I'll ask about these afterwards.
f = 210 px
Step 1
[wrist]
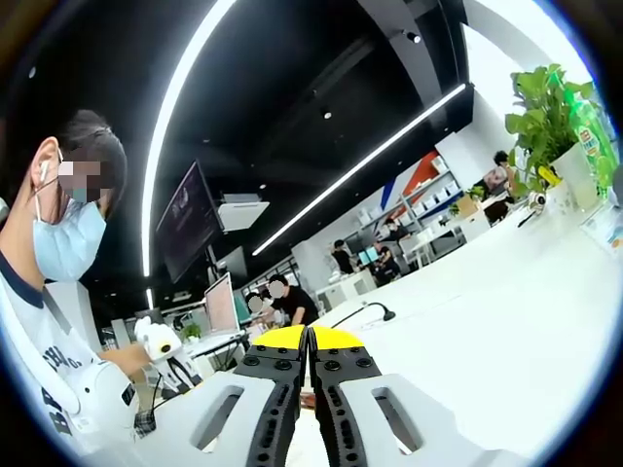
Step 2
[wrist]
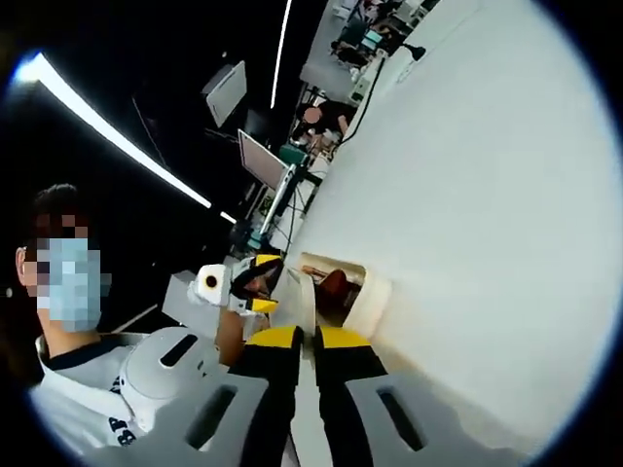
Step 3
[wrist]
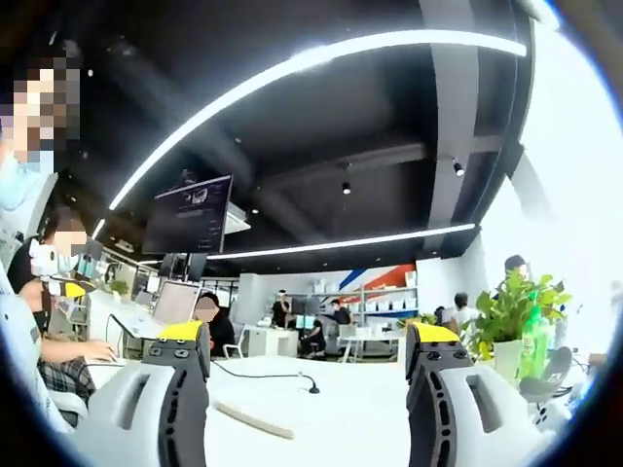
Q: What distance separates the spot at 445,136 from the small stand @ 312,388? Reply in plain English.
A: They're about 2.48 metres apart.
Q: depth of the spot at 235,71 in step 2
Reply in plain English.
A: Close to 2.28 metres.
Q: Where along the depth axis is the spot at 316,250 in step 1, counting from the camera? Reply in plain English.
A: The spot at 316,250 in step 1 sits about 5.46 metres away.
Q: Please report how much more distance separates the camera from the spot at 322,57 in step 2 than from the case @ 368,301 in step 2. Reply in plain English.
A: 3.53 metres more distance.
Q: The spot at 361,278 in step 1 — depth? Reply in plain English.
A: Approximately 3.95 metres.
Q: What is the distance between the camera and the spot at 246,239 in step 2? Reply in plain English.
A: I'd say 4.24 metres.
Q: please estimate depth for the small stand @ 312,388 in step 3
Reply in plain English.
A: 0.55 metres, roughly.
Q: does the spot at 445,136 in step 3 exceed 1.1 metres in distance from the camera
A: Yes.
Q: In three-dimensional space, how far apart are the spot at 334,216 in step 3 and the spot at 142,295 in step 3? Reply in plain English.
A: Best guess: 4.05 metres.
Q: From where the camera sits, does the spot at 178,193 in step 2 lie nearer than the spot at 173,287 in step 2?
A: Yes.
